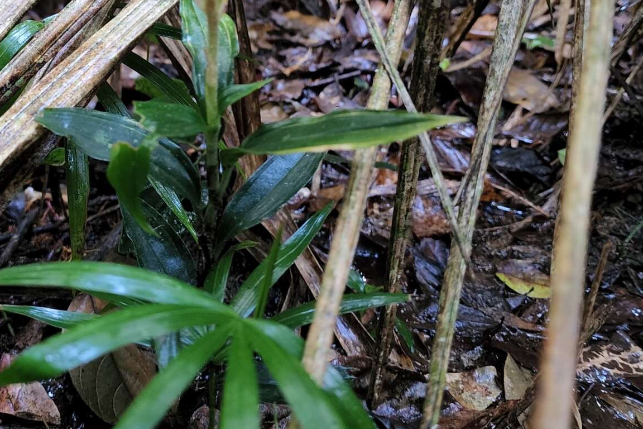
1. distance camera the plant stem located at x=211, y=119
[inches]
12 inches from the camera.
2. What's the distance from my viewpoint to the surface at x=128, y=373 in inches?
Roughly 18 inches.
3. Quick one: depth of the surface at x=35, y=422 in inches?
Close to 18 inches.
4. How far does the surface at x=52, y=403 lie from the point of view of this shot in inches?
It's about 18 inches away.
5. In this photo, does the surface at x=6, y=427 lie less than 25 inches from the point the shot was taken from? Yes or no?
Yes
